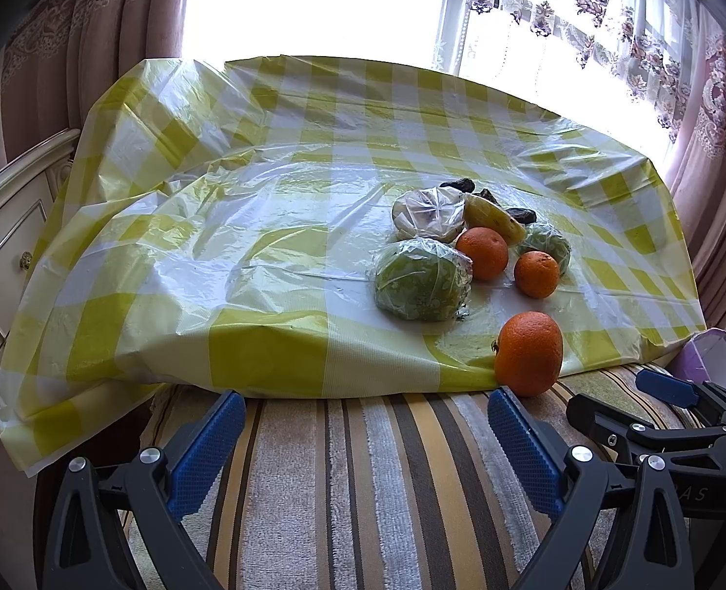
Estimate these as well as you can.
Would you say the point at (187, 253) or the point at (190, 186) is farther from the camera? That's the point at (190, 186).
Say the depth of the point at (225, 444). Maybe 8.7cm.
What's the z-distance of the point at (340, 457) from the camera? About 11.4cm from the camera.
Can you tell how far the point at (161, 272) is from the camera? 15.4cm.
